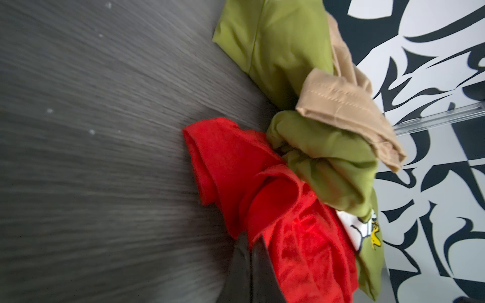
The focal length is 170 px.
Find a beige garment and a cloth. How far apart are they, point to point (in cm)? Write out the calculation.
Beige garment: at (336, 101), depth ~ 11.6 cm
Cloth: at (273, 35), depth ~ 13.3 cm
Difference in the image plane ~ 6.6 cm
Depth difference = 13.3 - 11.6 = 1.7 cm
Straight-line distance = sqrt(difference in the image plane**2 + depth difference**2) = sqrt(6.6**2 + 1.7**2) = 6.8 cm
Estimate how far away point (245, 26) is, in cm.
14.8
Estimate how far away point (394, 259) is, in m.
0.625
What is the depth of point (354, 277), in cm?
20.1
